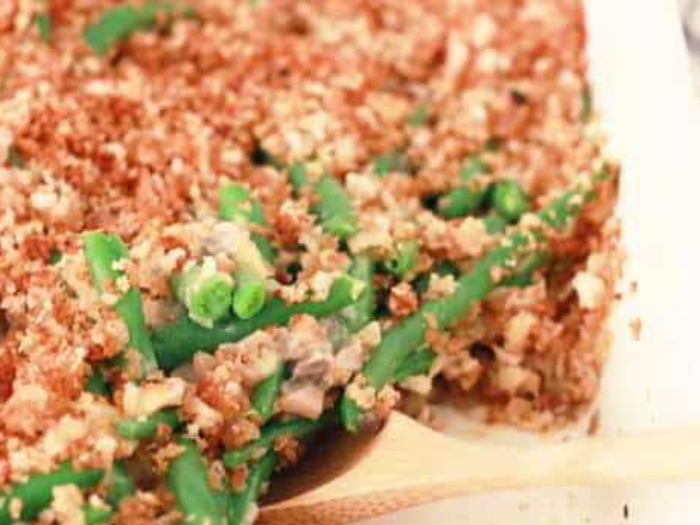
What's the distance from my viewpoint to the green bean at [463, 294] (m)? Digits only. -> 0.528
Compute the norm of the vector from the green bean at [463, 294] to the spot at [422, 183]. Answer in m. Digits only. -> 0.039
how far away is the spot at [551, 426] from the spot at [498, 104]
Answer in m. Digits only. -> 0.085
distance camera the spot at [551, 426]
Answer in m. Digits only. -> 0.547
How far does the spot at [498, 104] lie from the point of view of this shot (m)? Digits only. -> 0.576
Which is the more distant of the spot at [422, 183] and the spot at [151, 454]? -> spot at [422, 183]
